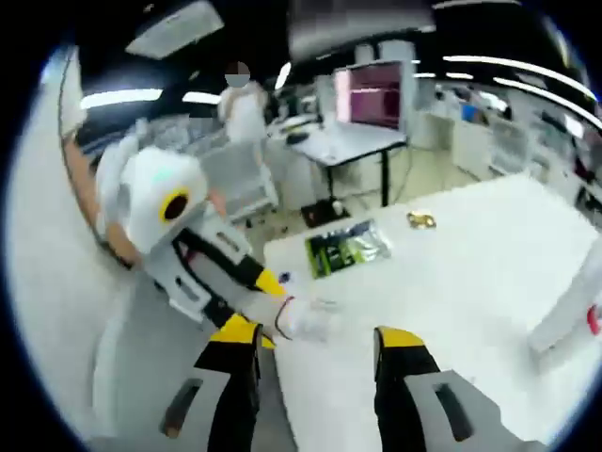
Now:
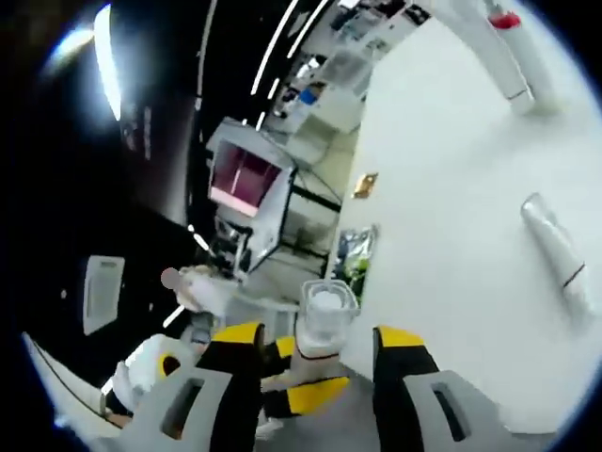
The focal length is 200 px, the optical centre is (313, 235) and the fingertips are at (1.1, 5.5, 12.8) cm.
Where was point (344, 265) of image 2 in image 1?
[347, 239]
